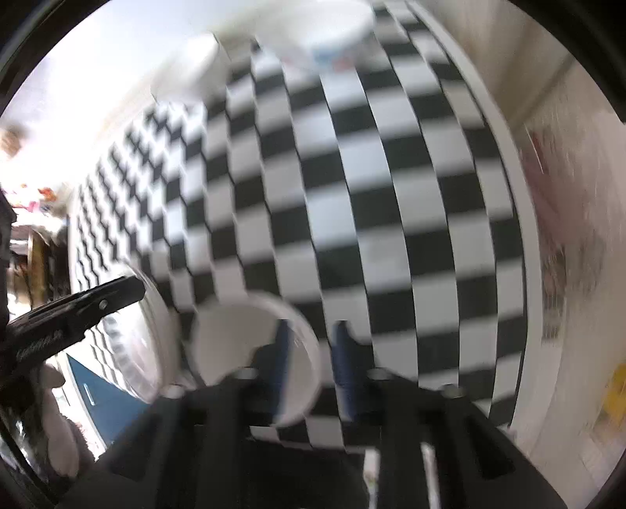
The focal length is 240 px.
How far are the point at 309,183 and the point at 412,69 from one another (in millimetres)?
154

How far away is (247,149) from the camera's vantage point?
21.3cm

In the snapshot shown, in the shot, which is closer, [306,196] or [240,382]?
[240,382]

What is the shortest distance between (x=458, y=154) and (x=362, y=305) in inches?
5.78

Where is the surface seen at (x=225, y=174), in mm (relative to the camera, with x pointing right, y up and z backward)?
(-86, 93, -223)

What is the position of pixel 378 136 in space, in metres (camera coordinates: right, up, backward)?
(0.056, 0.105, -0.172)

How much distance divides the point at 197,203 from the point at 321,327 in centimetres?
18.2

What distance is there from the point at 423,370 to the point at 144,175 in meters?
0.415

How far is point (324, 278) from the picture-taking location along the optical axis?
19.5 cm

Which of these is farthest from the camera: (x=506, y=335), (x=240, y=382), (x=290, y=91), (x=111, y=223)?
(x=111, y=223)

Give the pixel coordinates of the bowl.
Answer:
(243, 345)

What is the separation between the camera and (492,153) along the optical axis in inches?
5.51

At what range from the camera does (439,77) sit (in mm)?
146

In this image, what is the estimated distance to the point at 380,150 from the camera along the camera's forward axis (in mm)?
173

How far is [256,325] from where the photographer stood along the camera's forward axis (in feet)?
0.695

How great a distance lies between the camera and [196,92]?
20.7 cm

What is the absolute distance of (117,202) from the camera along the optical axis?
307 millimetres

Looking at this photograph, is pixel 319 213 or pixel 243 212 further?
pixel 243 212
